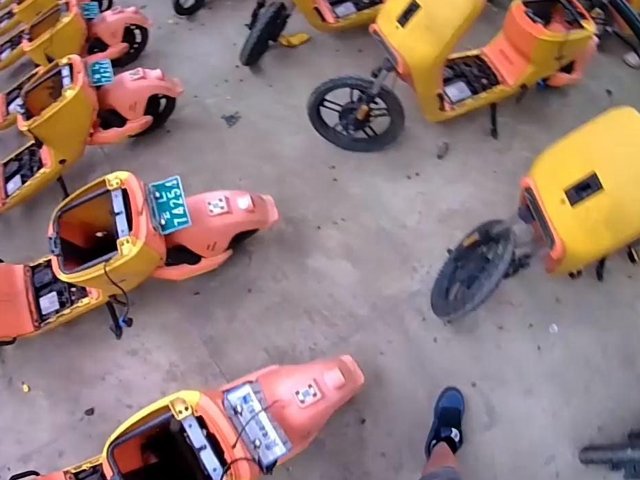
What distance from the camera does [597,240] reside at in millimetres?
811

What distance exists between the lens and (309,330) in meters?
1.402

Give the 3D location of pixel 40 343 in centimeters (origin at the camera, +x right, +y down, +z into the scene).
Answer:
(-114.5, 39.2, 140.8)

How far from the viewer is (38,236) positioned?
1680mm

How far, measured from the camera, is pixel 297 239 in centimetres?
153.0

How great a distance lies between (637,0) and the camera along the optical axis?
122.8 cm

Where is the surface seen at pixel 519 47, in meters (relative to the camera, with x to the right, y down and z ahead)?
(0.718, -0.723, 1.298)

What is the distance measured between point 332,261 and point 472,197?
2.002 feet

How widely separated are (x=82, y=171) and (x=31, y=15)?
1.239m

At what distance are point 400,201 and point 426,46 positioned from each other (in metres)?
0.628

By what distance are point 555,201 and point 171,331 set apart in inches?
50.57

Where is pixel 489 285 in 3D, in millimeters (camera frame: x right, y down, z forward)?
(469, 118, 1094)

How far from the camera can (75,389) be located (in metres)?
1.329

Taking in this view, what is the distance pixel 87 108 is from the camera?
138.3 cm

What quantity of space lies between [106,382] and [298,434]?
0.833m

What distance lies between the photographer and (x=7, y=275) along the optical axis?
121.5 centimetres

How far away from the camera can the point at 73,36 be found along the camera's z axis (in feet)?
5.242
